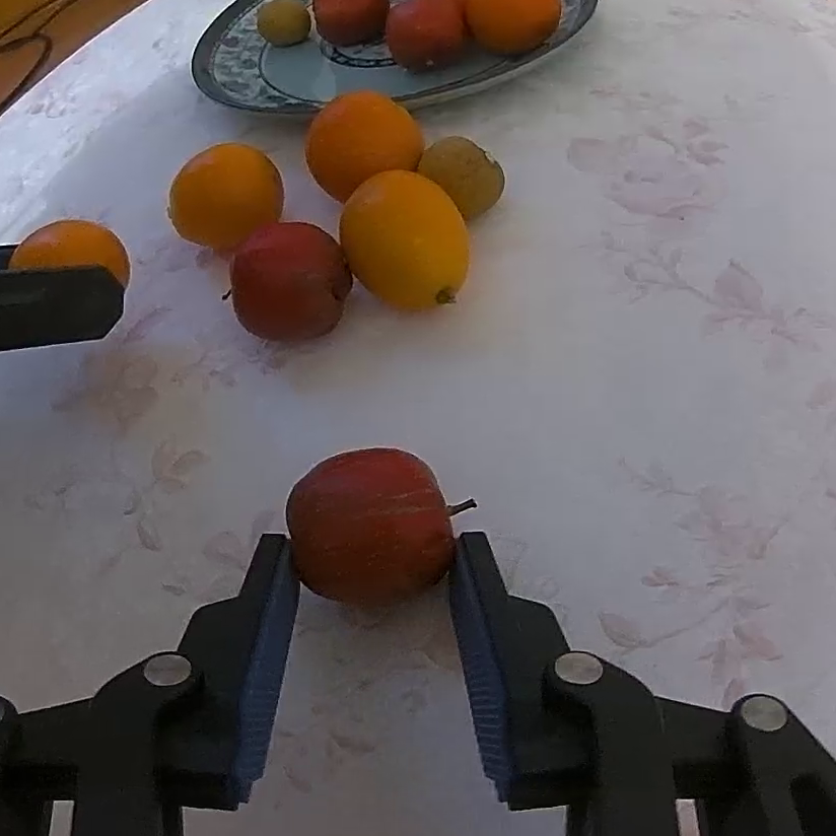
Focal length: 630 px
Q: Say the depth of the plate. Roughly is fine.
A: 244 mm
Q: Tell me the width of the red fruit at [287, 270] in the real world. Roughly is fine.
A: 31 mm
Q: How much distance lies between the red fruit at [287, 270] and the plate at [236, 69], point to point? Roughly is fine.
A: 150 mm
